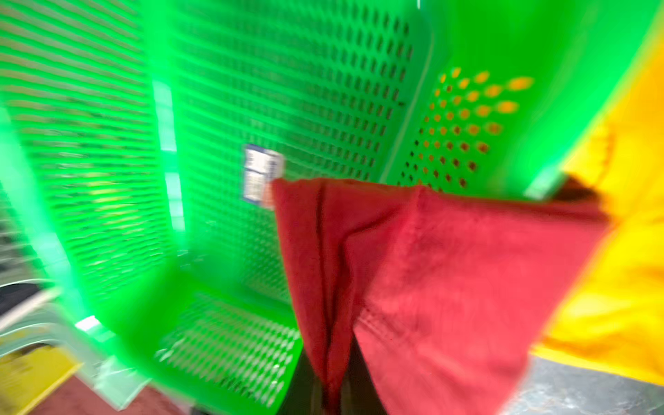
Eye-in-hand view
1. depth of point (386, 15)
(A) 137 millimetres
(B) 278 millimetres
A
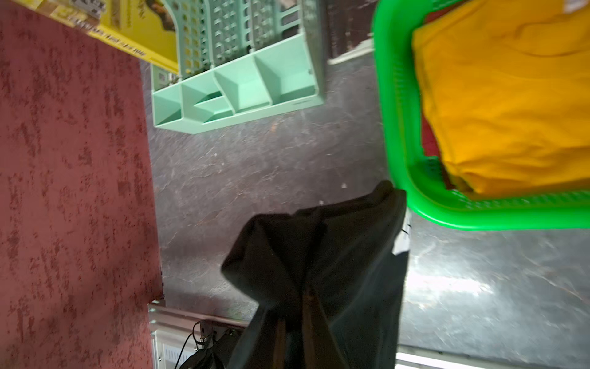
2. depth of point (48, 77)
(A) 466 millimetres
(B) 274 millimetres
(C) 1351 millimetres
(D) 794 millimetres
A
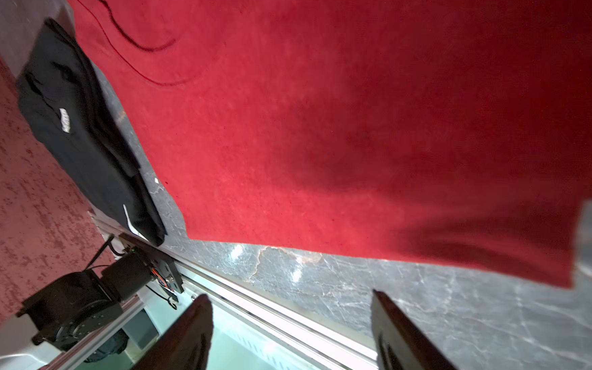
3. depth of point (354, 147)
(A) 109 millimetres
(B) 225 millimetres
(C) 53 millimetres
A
